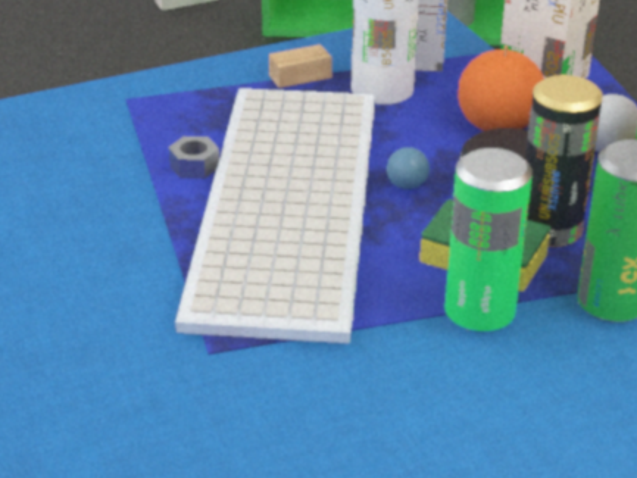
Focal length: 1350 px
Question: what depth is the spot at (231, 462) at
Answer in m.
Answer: 0.903 m.

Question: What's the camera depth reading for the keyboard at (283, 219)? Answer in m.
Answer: 1.111 m.

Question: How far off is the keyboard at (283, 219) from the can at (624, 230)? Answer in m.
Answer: 0.284 m.

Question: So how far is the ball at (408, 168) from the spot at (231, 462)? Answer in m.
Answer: 0.352 m.

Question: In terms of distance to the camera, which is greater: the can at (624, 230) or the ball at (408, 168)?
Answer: The ball.

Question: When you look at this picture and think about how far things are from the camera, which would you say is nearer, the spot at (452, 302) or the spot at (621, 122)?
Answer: The spot at (452, 302).

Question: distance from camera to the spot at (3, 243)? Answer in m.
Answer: 1.109 m.

